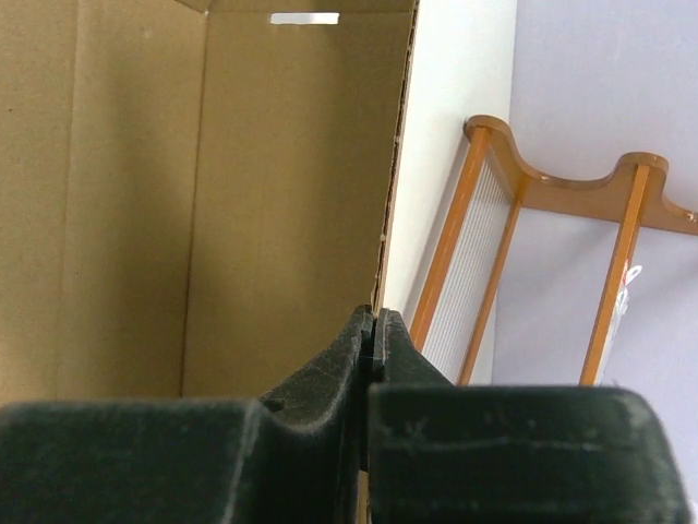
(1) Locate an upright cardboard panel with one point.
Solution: (122, 197)
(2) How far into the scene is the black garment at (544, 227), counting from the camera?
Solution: I can't answer that: there isn't a black garment in the photo.
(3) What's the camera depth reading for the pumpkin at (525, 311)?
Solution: The camera can't see the pumpkin from here.
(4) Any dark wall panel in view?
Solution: nope
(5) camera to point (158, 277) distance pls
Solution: 20.1 cm
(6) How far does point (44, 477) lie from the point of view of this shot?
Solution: 3.2 cm
